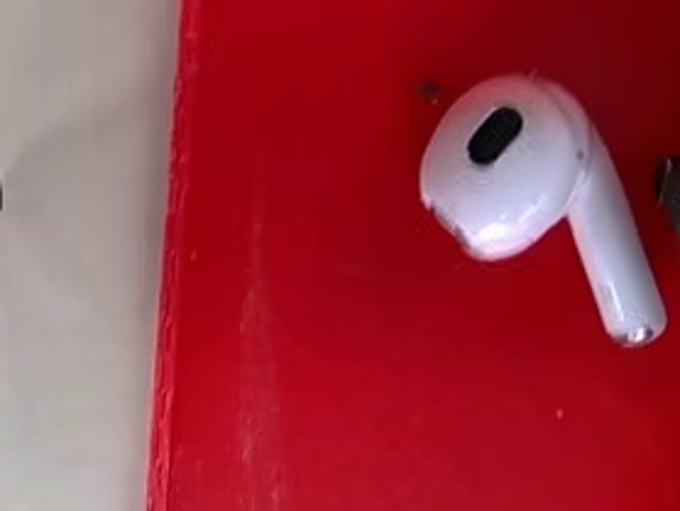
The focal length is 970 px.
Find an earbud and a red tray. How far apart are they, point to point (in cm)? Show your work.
Earbud: at (519, 162), depth: about 9.3 cm
Red tray: at (426, 492), depth: about 10.6 cm
Gap in the image plane: about 3.8 cm
Depth gap = 10.6 - 9.3 = 1.3 cm
Straight-line distance = sqrt(gap in the image plane^2 + depth gap^2) = sqrt(3.8^2 + 1.3^2) = 4.0 cm
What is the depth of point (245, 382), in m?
0.106
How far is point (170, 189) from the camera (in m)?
0.105
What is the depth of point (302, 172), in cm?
10.4
